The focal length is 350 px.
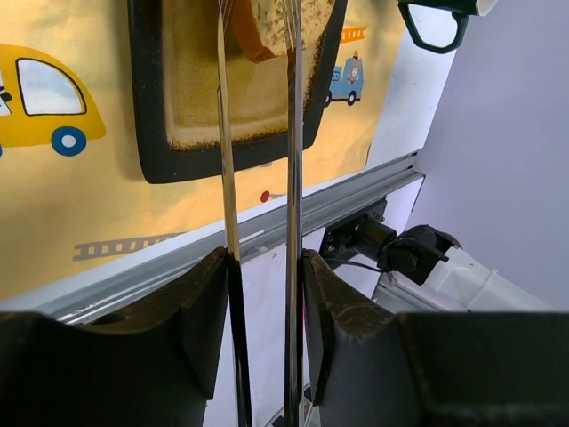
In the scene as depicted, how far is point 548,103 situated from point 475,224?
26.5 centimetres

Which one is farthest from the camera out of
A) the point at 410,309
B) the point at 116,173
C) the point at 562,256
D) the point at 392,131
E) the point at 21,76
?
the point at 410,309

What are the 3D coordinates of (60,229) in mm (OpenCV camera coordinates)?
(-140, 8, 224)

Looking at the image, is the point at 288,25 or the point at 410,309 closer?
the point at 288,25

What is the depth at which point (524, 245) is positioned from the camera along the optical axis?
2.312 ft

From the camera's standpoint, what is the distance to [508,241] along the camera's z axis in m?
0.722

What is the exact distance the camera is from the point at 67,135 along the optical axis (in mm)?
202

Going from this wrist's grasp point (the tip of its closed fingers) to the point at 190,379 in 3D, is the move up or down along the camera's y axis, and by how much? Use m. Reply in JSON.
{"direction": "down", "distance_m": 0.024}

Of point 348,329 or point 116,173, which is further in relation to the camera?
point 116,173

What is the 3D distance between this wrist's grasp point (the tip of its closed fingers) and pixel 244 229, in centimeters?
22.9

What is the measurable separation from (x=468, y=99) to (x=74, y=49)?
0.718m

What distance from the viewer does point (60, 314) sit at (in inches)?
9.85

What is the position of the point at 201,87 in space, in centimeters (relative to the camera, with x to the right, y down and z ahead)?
(-5.5, -9.3, 25.0)

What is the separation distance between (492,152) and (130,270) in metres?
0.707

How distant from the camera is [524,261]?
71.3 centimetres

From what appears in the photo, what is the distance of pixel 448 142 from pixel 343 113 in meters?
0.425

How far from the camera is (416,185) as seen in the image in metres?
0.776

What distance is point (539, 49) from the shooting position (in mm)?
601

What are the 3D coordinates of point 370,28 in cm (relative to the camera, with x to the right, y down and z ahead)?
(10.4, -21.0, 38.8)

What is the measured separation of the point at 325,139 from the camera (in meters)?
0.419

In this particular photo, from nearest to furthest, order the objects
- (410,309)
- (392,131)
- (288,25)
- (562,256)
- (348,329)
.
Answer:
(348,329)
(288,25)
(392,131)
(562,256)
(410,309)

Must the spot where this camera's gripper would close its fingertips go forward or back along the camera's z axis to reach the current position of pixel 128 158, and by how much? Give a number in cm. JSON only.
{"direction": "forward", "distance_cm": 8.8}

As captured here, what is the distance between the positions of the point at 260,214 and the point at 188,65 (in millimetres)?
187

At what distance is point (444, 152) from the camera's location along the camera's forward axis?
2.459 ft

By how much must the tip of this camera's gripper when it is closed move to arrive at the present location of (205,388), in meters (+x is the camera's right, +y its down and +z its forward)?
(-0.016, 0.035, -0.044)

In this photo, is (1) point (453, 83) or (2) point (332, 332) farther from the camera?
(1) point (453, 83)

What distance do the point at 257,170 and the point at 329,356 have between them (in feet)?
0.949
